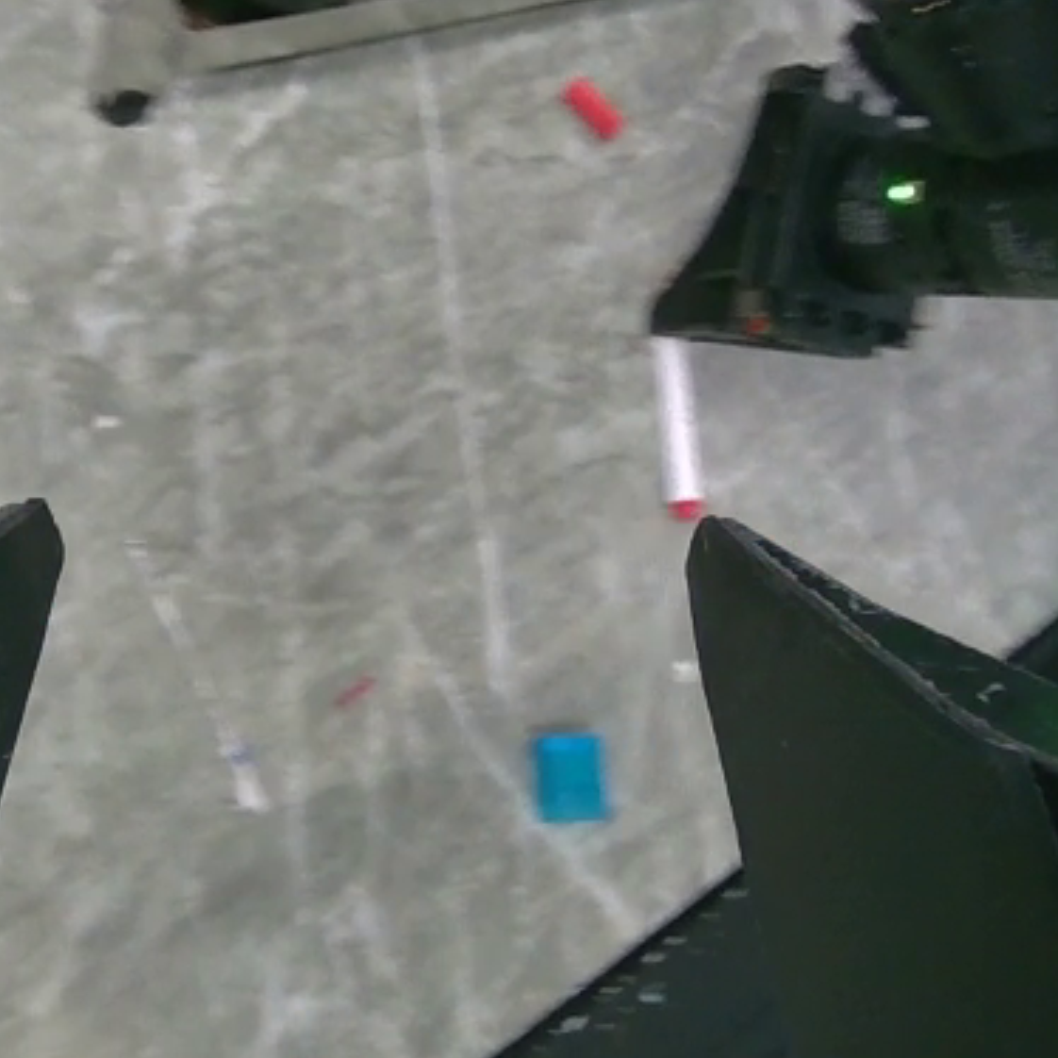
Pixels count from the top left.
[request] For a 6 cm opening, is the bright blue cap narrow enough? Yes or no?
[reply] yes
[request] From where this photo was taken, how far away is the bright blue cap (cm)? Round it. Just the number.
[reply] 40
